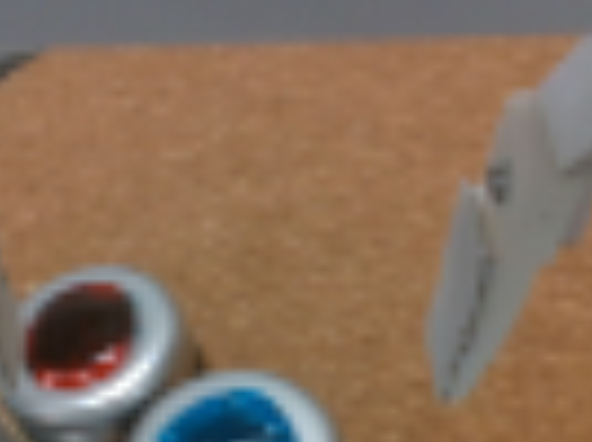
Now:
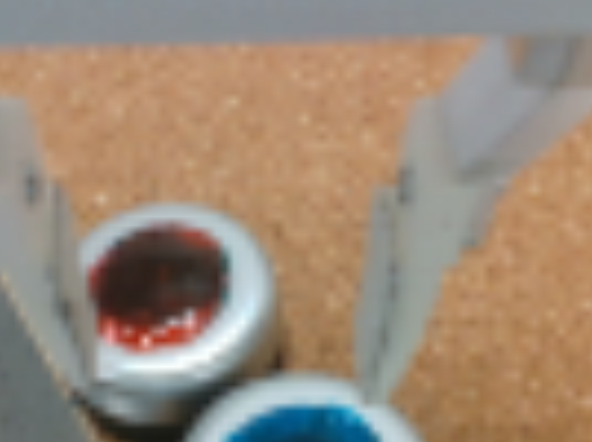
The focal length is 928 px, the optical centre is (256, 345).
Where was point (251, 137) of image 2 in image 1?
[149, 208]
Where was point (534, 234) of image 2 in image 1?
[394, 229]
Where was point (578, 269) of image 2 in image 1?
[435, 248]
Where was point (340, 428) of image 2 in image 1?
[244, 405]
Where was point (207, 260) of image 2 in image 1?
[118, 305]
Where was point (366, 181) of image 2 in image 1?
[250, 220]
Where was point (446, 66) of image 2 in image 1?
[299, 115]
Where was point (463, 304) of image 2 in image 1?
[347, 298]
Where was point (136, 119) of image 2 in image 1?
[51, 217]
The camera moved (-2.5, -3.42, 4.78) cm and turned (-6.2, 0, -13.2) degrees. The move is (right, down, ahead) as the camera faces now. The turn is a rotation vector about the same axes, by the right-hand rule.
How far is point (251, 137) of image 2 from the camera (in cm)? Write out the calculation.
Match in image 1: (149, 208)
Lens distortion: small
Without the rotation = (149, 208) rotated by (6.2, 0, 13.2) degrees = (193, 83)
Shift in x = 193 − 251 = -58 px
Pixels from centre = 193 − 256 = -63 px
Depth = (focal length × move right − pixels from centre × move ahead) / shift = (928 × (-2.5) − (-63) × 4.78) / (-58) = (-2320 − (-301.14)) / (-58) = -2018.86 / (-58) = 34.8 cm
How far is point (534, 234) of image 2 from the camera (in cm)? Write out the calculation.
Match in image 1: (394, 229)
Lens distortion: small
Without the rotation = (394, 229) rotated by (6.2, 0, 13.2) degrees = (431, 162)
Shift in x = 431 − 534 = -103 px
Pixels from centre = 431 − 256 = 175 px
Depth = (focal length × move right − pixels from centre × move ahead) / shift = (928 × (-2.5) − 175 × 4.78) / (-103) = (-2320 − 836.5) / (-103) = -3156.5 / (-103) = 30.6 cm
